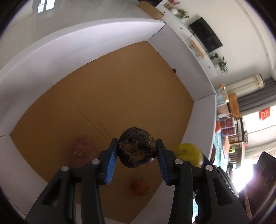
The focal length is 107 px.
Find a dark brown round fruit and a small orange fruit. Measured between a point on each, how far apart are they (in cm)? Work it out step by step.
Dark brown round fruit: pixel (136, 149), depth ≈ 9.2 cm
Small orange fruit: pixel (139, 187), depth ≈ 15.0 cm
Offset in the image plane ≈ 9.5 cm
Depth offset = 15.0 - 9.2 = 5.8 cm
Distance = √(offset in the image plane² + depth offset²) = √(9.5² + 5.8²) = 11.1 cm
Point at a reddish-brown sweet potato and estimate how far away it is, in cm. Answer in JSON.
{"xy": [82, 149], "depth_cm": 11.6}
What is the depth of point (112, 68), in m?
0.191
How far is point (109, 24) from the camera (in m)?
0.103
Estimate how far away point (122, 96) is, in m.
0.190
